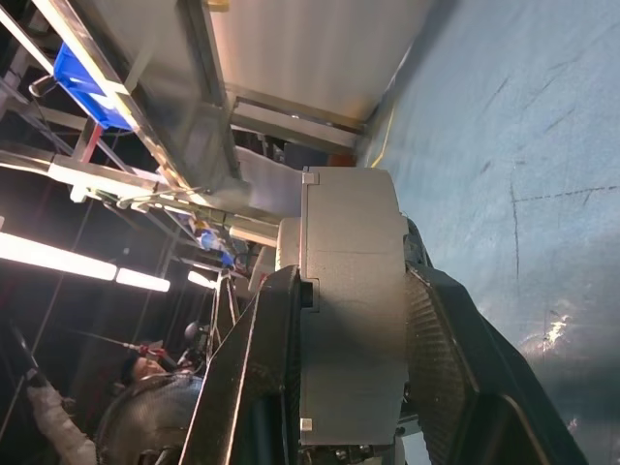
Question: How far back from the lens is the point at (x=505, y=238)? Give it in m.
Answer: about 0.226 metres

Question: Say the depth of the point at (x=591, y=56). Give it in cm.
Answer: about 19.5 centimetres

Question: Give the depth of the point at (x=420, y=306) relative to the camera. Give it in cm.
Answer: about 7.9 centimetres

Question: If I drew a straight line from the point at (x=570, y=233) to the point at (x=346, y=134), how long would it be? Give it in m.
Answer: about 0.943 metres

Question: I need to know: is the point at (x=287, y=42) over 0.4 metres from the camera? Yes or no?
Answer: yes

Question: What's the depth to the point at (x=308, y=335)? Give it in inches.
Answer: about 3.5 inches

